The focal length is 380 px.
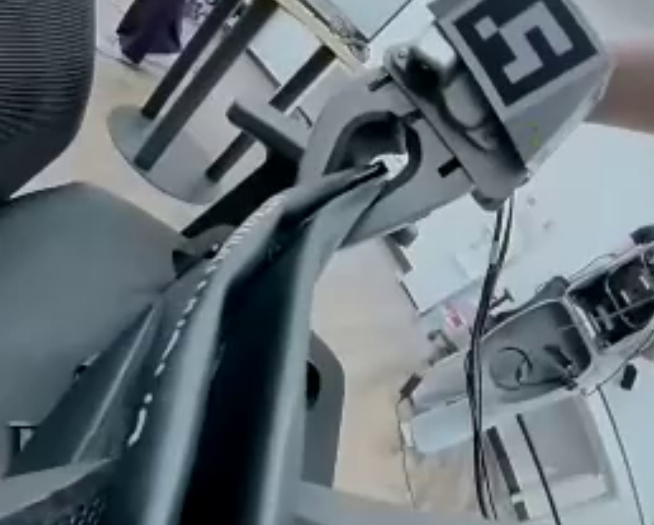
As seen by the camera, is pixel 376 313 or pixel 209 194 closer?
pixel 209 194

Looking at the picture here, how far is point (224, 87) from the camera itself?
8.662 ft

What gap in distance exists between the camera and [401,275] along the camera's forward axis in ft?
10.238

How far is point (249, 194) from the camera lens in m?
0.451

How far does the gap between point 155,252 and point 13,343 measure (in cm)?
19.7

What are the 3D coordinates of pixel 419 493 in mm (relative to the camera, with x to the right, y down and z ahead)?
(459, 968, 1616)

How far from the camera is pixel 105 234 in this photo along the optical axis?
356 millimetres

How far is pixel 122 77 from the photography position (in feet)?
5.084

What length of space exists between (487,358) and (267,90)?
10.242ft

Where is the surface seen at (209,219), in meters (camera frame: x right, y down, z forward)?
(-0.146, -0.056, 0.473)

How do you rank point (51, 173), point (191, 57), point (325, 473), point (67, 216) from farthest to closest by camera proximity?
point (191, 57), point (51, 173), point (325, 473), point (67, 216)

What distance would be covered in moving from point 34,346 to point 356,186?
0.264 m

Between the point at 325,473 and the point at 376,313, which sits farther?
the point at 376,313

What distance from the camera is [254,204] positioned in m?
0.448

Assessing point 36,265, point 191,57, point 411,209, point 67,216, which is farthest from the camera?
point 191,57

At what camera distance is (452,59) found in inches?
7.37

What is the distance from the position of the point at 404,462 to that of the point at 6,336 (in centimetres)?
172.7

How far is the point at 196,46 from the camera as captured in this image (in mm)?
1321

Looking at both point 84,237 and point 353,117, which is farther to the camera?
point 84,237

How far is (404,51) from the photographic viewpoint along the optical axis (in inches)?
8.27

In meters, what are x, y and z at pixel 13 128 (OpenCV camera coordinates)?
(-0.263, -0.127, 0.248)

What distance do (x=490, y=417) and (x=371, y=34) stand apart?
1.515 m

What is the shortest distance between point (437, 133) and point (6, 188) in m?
0.383
